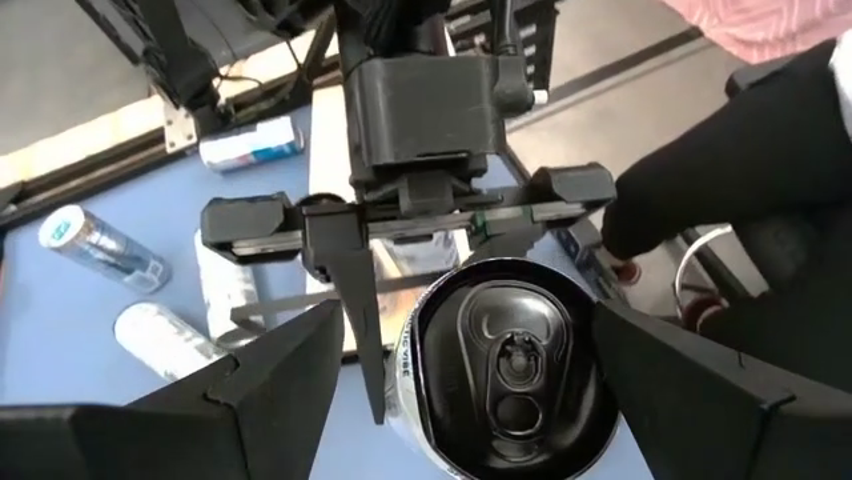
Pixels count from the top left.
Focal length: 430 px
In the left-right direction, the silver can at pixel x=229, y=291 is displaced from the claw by 23.8 centimeters to the left.
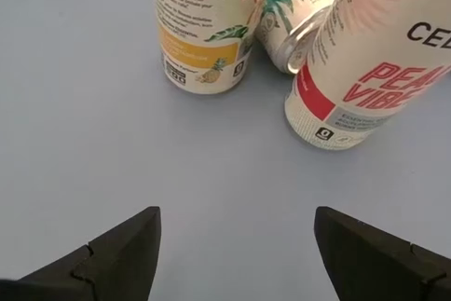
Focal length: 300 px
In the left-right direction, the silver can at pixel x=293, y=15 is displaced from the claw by 3.6 centimeters to the right.
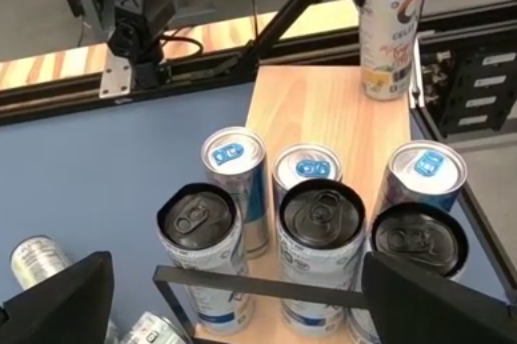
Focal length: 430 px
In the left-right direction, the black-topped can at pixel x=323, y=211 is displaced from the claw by 7.0 centimeters to the right.
